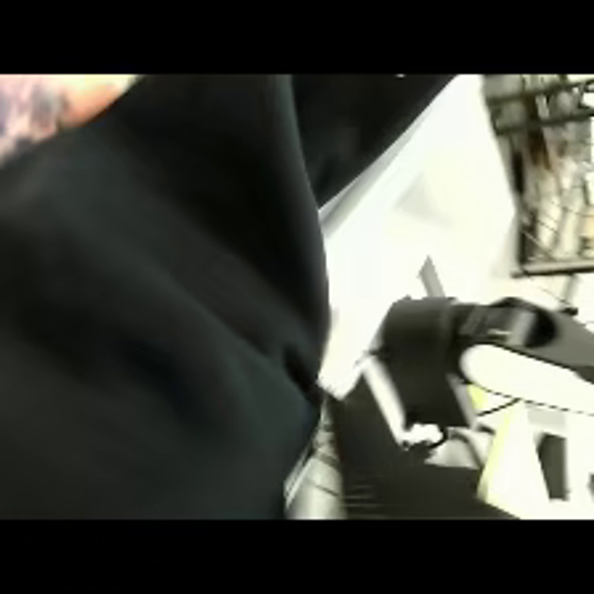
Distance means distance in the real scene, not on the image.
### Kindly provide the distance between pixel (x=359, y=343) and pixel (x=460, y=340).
~9.7 centimetres.

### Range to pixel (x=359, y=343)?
~62.9 centimetres.

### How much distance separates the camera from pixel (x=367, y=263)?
~70.2 centimetres.

